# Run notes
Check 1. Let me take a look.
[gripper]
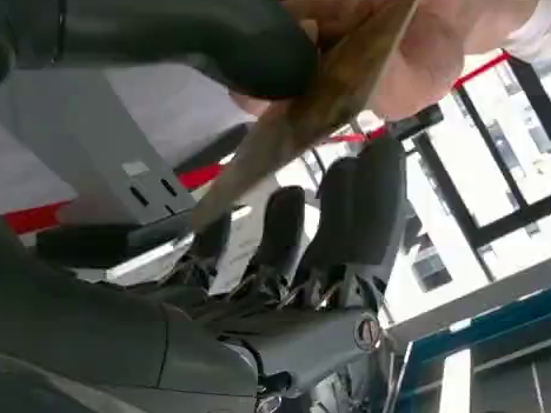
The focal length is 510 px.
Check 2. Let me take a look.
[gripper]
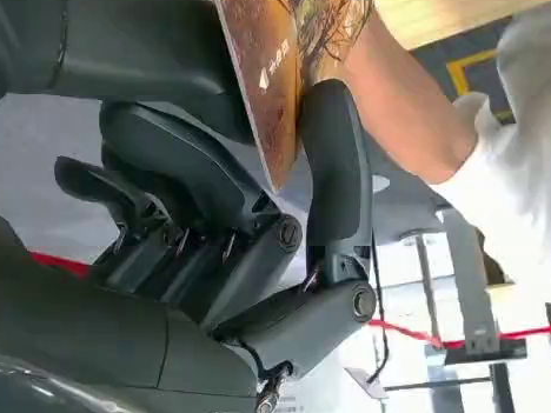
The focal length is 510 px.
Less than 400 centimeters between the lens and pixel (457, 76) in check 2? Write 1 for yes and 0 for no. 1
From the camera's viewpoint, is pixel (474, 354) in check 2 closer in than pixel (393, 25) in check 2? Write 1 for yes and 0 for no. 0
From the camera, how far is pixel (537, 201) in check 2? 60.5 centimeters from the camera.
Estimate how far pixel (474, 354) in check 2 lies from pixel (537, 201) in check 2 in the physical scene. Roughly 268.8 centimeters in a straight line.
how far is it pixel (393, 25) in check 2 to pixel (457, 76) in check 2 Estimated: 162.4 centimeters.
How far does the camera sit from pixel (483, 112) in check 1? Pixel (483, 112) in check 1 sits about 424.1 centimeters away.
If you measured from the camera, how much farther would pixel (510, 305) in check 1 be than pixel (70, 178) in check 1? Close to 249.3 centimeters.
